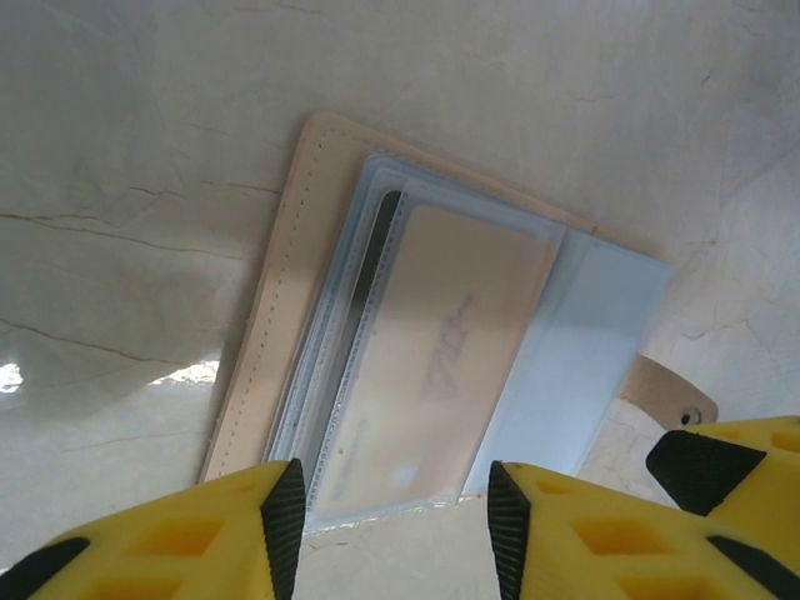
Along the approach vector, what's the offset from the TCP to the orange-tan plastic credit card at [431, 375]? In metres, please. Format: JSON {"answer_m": 0.044}
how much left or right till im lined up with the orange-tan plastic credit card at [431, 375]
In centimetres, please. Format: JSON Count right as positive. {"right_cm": 1.0}
